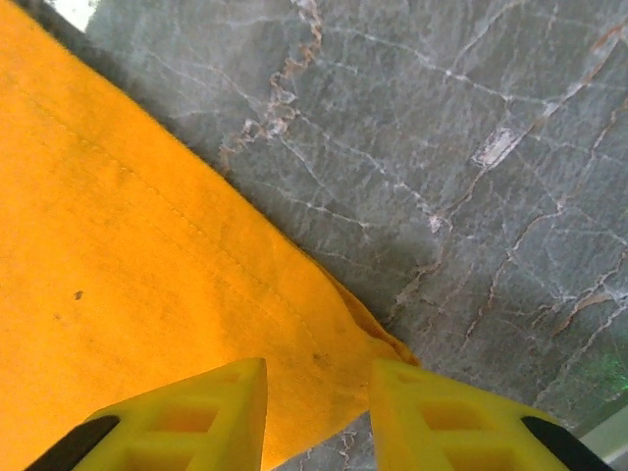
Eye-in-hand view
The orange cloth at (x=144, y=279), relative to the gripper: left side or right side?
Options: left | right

left

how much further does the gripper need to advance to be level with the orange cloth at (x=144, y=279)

1.5 centimeters

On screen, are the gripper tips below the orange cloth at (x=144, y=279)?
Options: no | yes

yes

